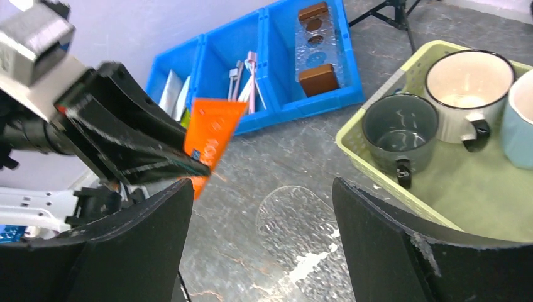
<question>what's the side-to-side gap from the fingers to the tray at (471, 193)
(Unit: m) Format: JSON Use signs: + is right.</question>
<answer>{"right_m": 0.268}</answer>
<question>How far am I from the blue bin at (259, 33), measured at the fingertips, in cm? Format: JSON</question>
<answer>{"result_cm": 44.6}</answer>
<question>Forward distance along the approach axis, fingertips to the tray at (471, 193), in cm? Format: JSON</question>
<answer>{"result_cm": 9.7}</answer>
